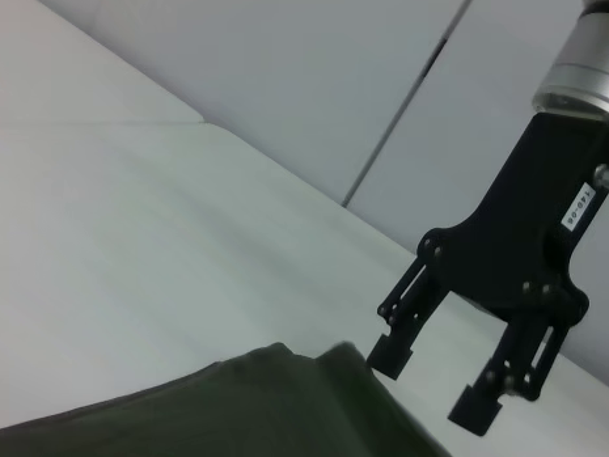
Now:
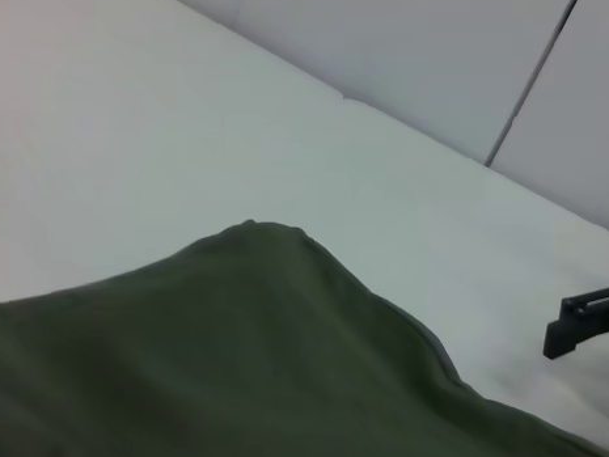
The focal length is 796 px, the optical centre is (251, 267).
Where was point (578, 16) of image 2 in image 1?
[441, 66]
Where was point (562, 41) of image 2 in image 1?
[424, 89]
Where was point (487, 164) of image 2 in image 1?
[344, 204]
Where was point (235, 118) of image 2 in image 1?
[85, 140]
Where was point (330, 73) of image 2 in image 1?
[191, 94]
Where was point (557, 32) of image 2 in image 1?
[420, 79]
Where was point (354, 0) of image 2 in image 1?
[220, 21]
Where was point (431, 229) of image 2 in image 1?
[291, 279]
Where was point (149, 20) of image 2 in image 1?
out of view
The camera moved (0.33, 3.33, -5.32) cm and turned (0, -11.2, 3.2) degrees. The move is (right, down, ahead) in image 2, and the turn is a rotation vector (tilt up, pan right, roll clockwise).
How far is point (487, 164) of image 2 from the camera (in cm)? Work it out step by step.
Same point in image 1: (344, 204)
Lens distortion: small
Without the rotation = (344, 204) rotated by (0, 11.2, -3.2) degrees = (504, 191)
Disparity in y = 191 - 164 = 27 px
Pixels from centre = 191 - 267 = -76 px
Depth = (focal length * move down - pixels from centre * move ahead) / disparity = (796 * 3.33 - (-76) * (-5.32)) / 27 = (2650.68 - 404.32) / 27 = 2246.36 / 27 = 83.2 cm
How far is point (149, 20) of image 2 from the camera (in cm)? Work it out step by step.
Same point in image 1: out of view, so can't triangulate
Depth by eye: about 86.1 cm
